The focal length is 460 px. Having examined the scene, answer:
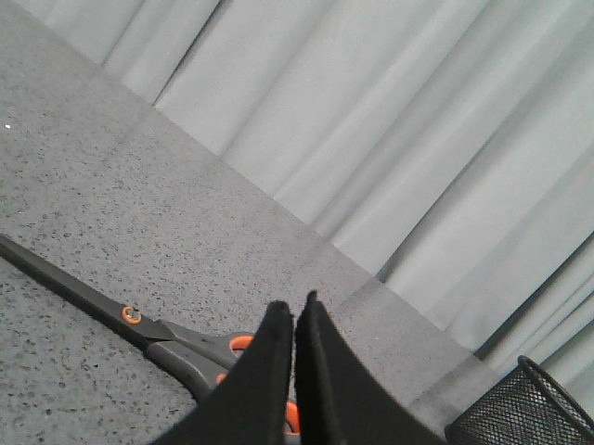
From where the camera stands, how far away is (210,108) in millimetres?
576

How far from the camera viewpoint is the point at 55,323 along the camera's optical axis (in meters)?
0.209

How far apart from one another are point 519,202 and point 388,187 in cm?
19.0

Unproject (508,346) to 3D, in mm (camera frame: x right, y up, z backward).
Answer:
(348, -235, -764)

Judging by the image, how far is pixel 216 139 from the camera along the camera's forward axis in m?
0.593

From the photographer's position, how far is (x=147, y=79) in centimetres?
55.6

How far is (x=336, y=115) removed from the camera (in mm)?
595

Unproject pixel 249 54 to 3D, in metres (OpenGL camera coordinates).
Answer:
(-0.059, 0.181, -0.554)

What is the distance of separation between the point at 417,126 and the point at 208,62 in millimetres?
286

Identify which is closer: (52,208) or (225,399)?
(225,399)

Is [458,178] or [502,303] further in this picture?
[502,303]

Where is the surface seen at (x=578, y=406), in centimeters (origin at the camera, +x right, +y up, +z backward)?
(24.8, -17.9, -40.7)

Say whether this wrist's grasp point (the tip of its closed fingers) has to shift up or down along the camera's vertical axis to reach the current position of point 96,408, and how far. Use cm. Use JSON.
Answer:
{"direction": "down", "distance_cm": 5.1}

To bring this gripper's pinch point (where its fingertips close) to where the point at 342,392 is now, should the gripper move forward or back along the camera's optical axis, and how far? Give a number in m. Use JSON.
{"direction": "back", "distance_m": 0.042}

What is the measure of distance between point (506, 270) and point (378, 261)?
0.220 meters

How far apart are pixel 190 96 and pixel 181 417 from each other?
0.427 metres

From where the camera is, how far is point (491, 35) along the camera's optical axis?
1.938ft

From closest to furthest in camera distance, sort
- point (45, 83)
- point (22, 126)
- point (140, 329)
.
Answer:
point (140, 329) → point (22, 126) → point (45, 83)

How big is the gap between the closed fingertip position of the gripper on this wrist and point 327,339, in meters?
0.027

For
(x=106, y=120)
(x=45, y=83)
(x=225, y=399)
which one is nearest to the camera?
(x=225, y=399)

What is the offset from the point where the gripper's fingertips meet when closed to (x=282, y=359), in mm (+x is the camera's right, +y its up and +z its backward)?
(-2, 4, 32)

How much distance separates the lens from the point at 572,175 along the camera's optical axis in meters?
0.667

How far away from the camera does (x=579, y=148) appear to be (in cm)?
62.7

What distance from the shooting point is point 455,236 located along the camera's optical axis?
0.670m

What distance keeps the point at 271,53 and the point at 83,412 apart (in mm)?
461

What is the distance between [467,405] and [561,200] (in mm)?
358

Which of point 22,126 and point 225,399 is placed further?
point 22,126
